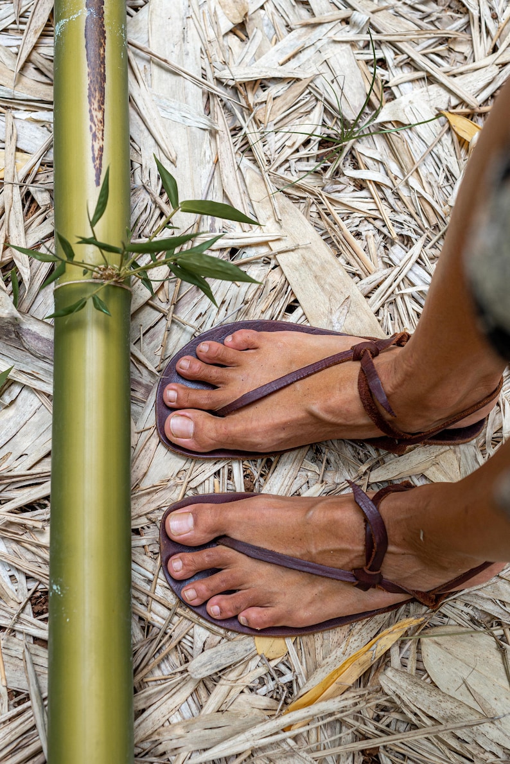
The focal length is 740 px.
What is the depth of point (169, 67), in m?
0.61
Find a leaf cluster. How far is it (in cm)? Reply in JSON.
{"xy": [134, 251], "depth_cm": 45.4}
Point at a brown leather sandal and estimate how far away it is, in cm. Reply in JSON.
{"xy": [363, 385], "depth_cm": 55.9}
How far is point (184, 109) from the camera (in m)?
0.61
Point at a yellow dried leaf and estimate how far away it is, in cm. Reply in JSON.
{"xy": [353, 666], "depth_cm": 57.2}
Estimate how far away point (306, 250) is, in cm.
61.9
